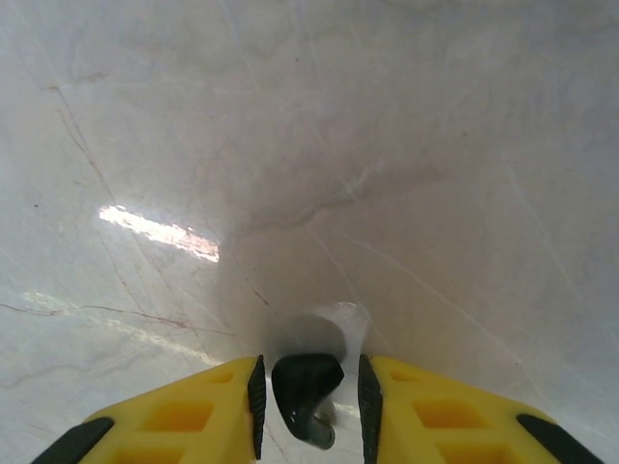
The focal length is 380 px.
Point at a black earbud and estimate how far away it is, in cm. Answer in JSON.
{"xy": [302, 382], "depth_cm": 8.9}
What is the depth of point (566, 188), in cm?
6.8
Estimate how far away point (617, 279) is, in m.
0.074
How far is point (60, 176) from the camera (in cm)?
8.2
